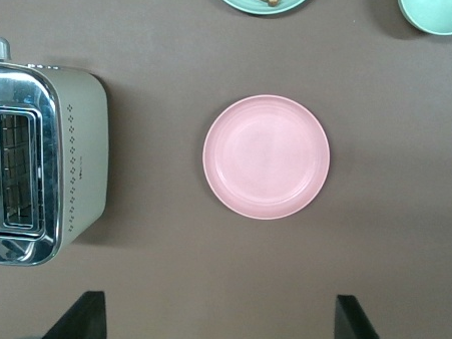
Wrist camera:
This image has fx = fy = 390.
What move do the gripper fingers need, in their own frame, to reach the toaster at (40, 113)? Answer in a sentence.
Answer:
The fingertips need to go 228 mm left, 101 mm up and 293 mm forward.
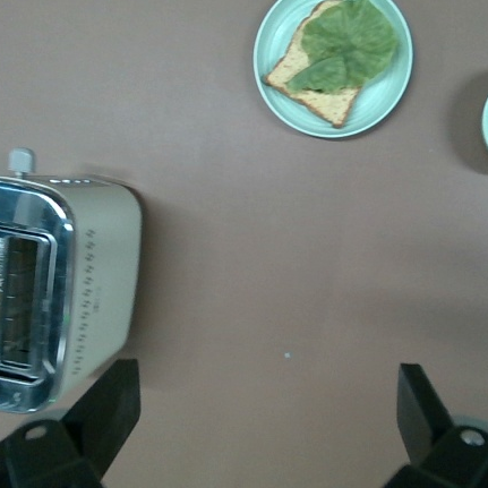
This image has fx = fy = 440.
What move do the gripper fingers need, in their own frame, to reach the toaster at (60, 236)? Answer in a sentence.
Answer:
The fingertips need to go 229 mm left, 23 mm up and 280 mm forward.
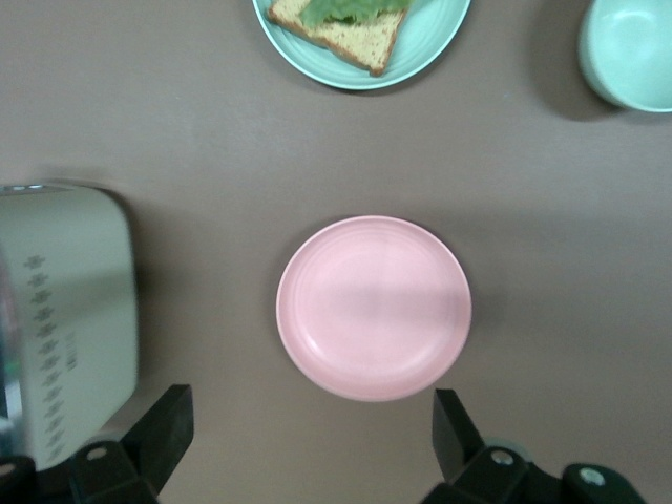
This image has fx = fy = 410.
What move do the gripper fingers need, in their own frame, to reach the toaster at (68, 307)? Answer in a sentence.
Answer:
The fingertips need to go 208 mm left, 7 mm up and 162 mm forward.
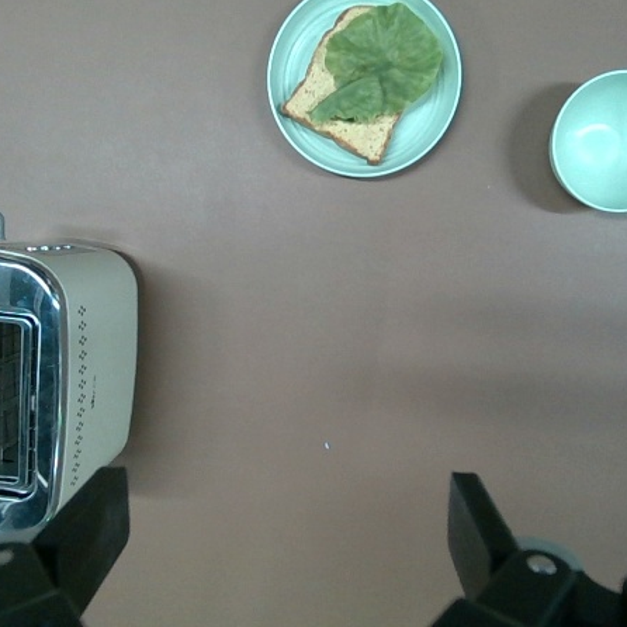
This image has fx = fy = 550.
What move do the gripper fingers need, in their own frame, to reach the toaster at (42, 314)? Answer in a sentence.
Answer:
The fingertips need to go 219 mm left, 23 mm up and 281 mm forward.
